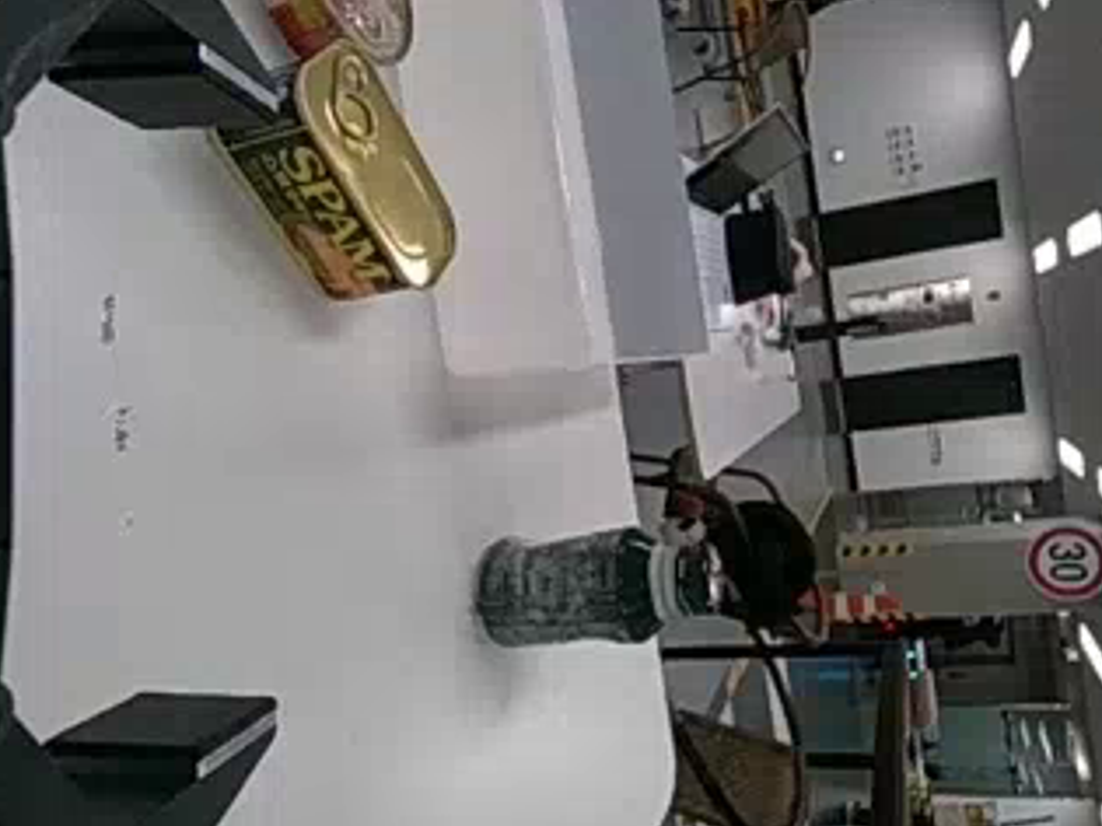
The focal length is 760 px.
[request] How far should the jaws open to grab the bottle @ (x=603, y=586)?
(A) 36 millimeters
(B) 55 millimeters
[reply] B
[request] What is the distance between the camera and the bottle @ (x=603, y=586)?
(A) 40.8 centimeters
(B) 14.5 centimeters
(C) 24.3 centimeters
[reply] A
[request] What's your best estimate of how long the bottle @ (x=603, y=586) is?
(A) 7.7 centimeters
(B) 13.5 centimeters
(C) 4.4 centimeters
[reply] B
